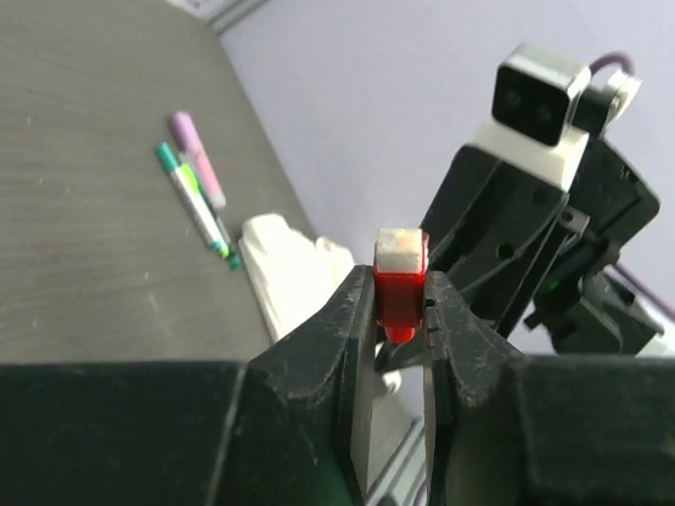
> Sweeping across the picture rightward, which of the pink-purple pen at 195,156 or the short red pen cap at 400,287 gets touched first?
The pink-purple pen
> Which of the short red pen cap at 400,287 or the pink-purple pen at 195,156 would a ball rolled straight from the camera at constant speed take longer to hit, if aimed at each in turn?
The pink-purple pen
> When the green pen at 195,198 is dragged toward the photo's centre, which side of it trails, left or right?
Left
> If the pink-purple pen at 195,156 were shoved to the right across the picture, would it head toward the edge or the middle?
The middle
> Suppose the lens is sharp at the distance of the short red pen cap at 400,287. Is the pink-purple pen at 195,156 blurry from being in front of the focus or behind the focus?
Behind the focus
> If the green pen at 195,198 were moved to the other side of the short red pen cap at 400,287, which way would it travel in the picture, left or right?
Right
